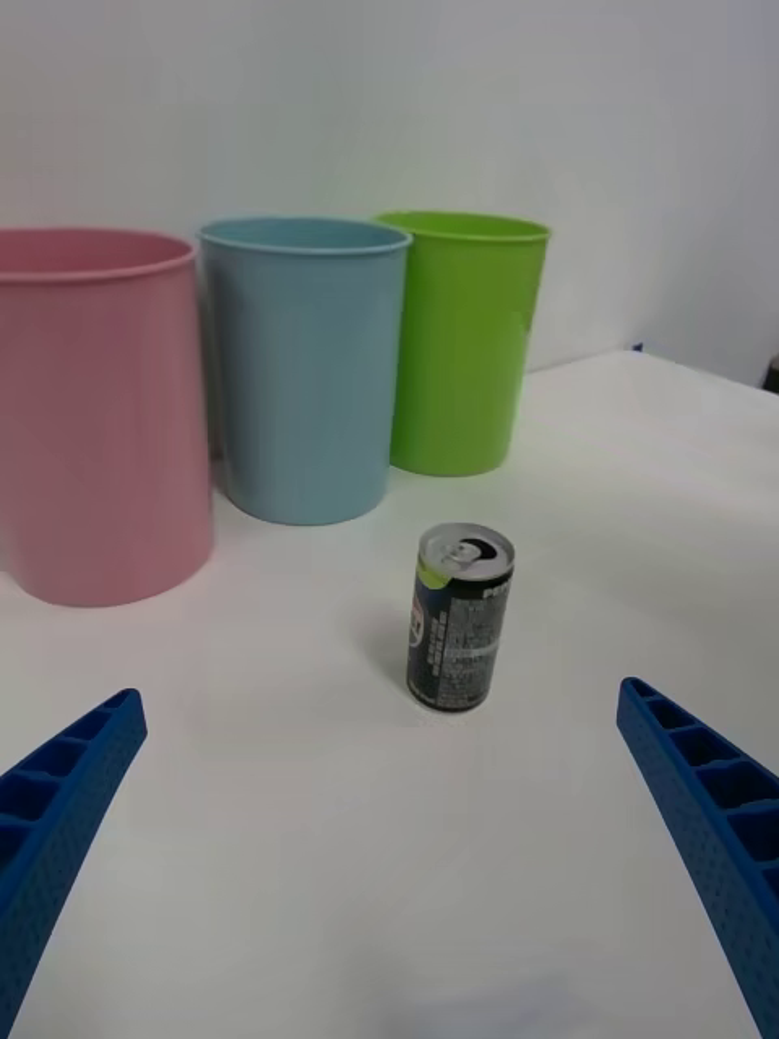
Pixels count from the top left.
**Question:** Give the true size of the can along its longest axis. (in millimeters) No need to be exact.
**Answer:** 111 mm

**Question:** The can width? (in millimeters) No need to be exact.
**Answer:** 50 mm

